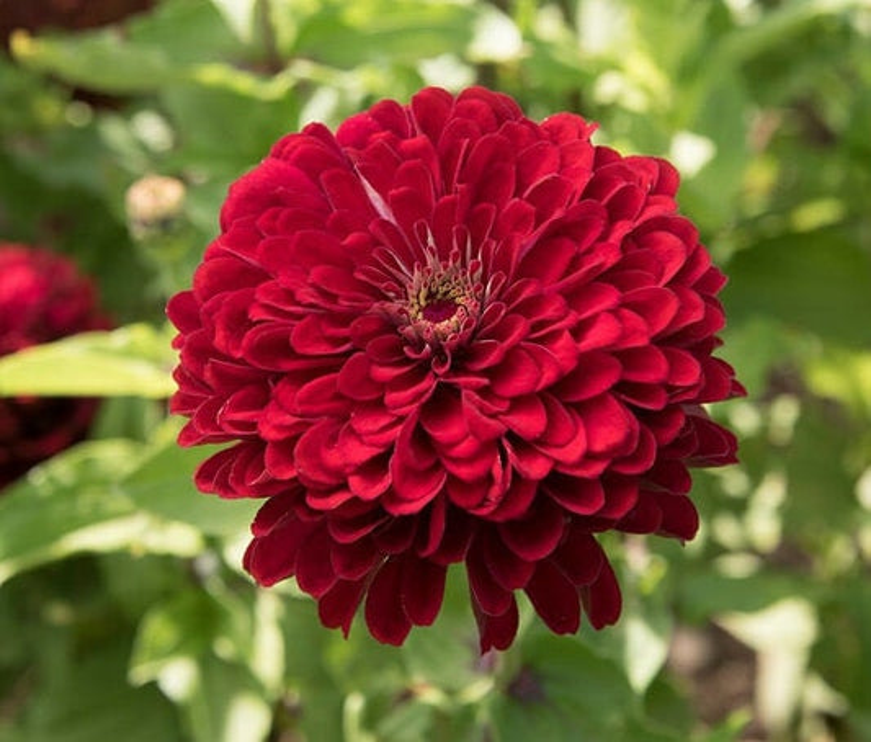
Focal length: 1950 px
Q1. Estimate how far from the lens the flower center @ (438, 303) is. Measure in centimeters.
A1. ~37.1 cm

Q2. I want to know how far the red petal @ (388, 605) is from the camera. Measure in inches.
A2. ~13.7 in

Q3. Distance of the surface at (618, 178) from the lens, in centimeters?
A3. ~35.4 cm

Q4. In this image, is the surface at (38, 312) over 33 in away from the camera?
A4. no

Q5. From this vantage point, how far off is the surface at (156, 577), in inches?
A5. ~21.1 in

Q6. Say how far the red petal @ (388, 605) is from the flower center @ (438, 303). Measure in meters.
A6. ~0.060 m

